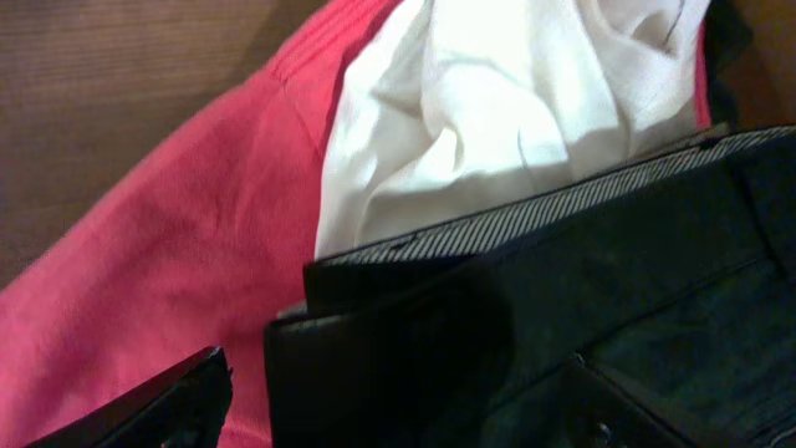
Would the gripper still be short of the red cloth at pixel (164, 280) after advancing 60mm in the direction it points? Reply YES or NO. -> NO
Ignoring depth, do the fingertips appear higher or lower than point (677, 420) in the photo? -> higher
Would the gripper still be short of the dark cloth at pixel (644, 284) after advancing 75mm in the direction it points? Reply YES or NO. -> NO
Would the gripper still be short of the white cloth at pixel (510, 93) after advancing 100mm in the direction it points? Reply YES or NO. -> NO
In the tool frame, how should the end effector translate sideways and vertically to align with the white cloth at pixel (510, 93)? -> 42mm to the right, then 53mm up
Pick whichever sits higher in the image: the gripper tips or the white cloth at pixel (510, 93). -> the white cloth at pixel (510, 93)
